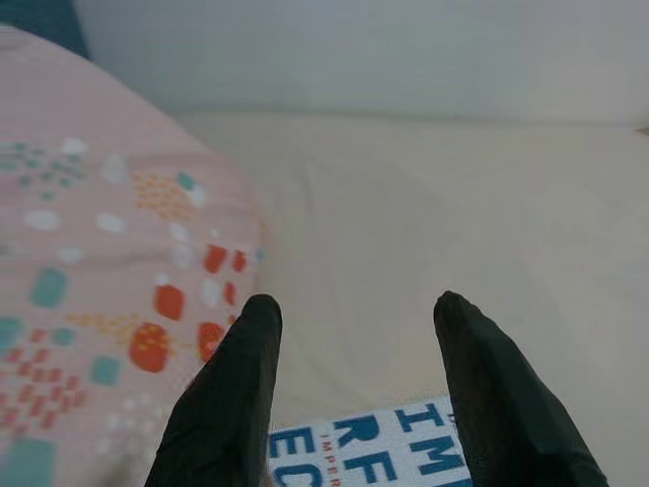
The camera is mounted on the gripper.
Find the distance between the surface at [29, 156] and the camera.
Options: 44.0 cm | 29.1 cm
29.1 cm
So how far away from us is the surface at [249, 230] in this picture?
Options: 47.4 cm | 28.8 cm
47.4 cm
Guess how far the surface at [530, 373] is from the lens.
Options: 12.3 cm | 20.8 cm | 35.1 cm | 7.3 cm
7.3 cm
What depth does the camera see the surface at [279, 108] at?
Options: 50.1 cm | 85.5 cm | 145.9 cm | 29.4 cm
85.5 cm
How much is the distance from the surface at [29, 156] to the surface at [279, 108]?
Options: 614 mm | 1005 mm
614 mm
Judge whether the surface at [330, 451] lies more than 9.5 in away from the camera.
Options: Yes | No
Yes
